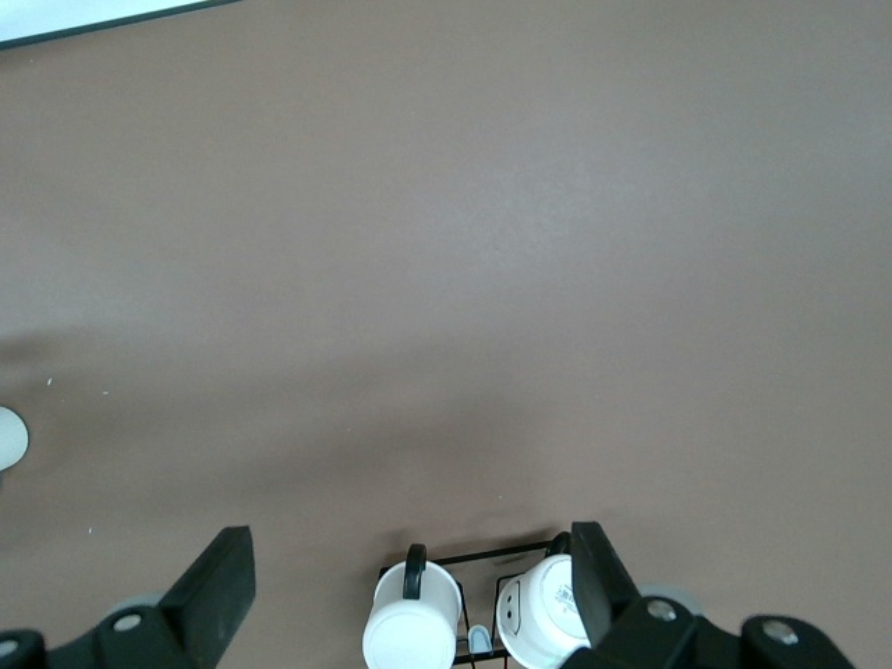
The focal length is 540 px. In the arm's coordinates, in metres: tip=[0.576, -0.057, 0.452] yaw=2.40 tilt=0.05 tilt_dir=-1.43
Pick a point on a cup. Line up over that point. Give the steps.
Cup: at (416, 609)
Where the gripper would land: (451, 355)
Offset right in the image ≈ -0.033 m
Offset up in the image ≈ -0.226 m
Image right, in the arm's axes = (cos(yaw), sin(yaw)) = (cos(2.40), sin(2.40)) = (-0.737, 0.675)
Image up, in the arm's axes = (-sin(yaw), cos(yaw)) = (-0.675, -0.737)
Move = offset right × image right + offset up × image up = -0.033 × (-0.737, 0.675) + (-0.226) × (-0.675, -0.737) = (0.177, 0.144) m
New position = tip + move = (0.576, -0.057) + (0.177, 0.144) = (0.753, 0.087) m
Length of the move = √(0.177² + 0.144²) = 0.228 m
Lined up before the move (within 0.02 m)? 0.228 ≥ 0.02, so no
